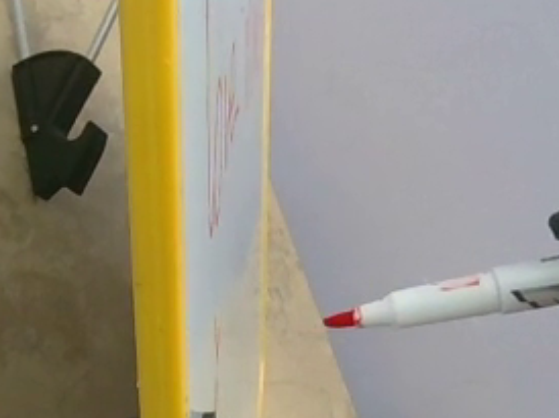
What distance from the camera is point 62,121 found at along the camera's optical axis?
35.9cm

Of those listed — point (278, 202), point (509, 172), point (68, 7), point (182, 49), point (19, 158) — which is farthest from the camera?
point (278, 202)

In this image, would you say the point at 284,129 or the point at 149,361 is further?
the point at 284,129

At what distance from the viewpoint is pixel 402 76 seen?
0.671 m

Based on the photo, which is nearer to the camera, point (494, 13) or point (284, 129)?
point (494, 13)

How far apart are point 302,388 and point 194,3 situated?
469 millimetres

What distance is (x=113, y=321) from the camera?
0.362m

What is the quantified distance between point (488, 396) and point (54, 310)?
0.416 meters

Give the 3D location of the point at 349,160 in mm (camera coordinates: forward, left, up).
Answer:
(682, -57, 39)

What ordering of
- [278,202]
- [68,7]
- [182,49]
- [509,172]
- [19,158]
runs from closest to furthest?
1. [182,49]
2. [19,158]
3. [68,7]
4. [509,172]
5. [278,202]

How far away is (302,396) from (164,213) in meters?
0.463

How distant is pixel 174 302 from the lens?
0.323 ft

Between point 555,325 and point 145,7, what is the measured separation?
0.588 meters

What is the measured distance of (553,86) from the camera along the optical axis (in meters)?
0.631

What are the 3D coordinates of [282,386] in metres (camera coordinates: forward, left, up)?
(0.515, -0.002, -0.117)

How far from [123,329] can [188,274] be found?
0.277 m

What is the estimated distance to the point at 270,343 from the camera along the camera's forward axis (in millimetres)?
527

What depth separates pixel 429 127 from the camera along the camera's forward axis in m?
0.661

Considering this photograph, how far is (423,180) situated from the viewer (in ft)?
2.166

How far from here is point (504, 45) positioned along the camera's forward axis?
2.117ft

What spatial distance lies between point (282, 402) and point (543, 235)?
0.253m

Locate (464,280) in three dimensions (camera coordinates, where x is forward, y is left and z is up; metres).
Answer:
(0.163, -0.037, -0.015)

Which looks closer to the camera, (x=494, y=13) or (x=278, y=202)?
(x=494, y=13)
